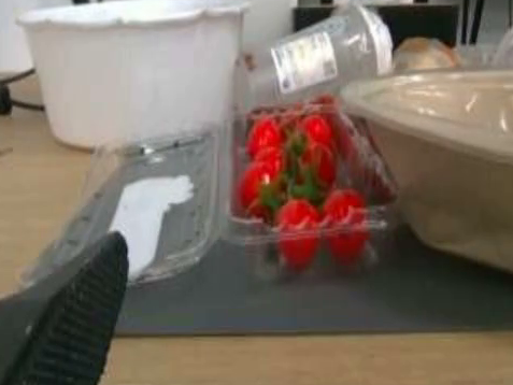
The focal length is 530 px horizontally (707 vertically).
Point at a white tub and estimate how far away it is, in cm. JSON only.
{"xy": [133, 70], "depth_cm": 43.4}
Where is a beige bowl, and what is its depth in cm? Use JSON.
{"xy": [485, 148], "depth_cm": 21.7}
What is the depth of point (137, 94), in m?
0.443
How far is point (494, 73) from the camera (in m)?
0.345
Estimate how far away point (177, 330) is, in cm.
23.5
